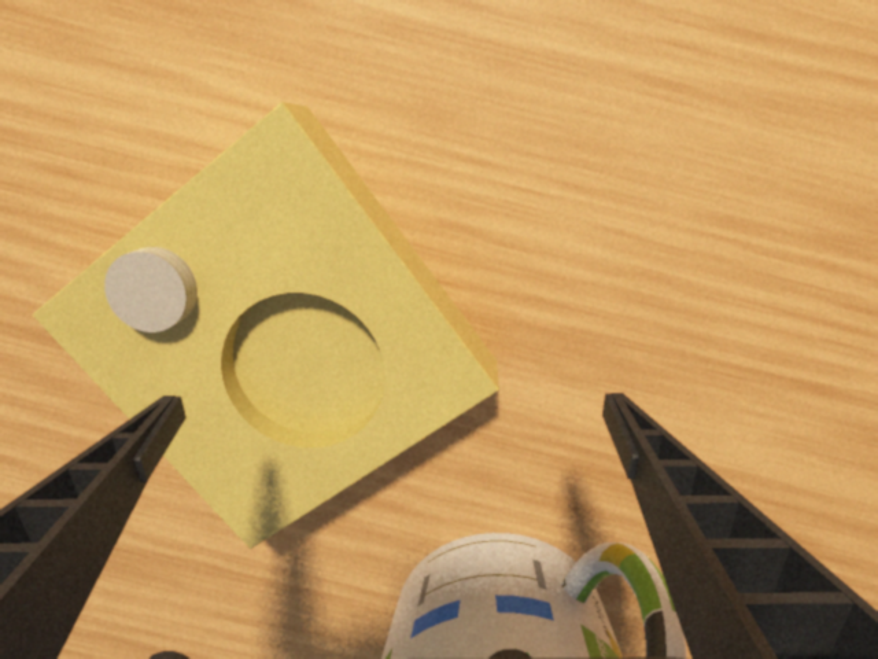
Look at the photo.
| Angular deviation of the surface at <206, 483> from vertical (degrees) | 90 |
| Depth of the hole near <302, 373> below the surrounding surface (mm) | 10 |
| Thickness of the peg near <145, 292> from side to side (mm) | 24 |
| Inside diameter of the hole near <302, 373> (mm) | 52 |
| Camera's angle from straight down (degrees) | 18 |
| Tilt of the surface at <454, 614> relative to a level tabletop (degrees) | 86 |
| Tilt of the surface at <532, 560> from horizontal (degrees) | 85 |
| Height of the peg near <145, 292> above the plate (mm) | 8 |
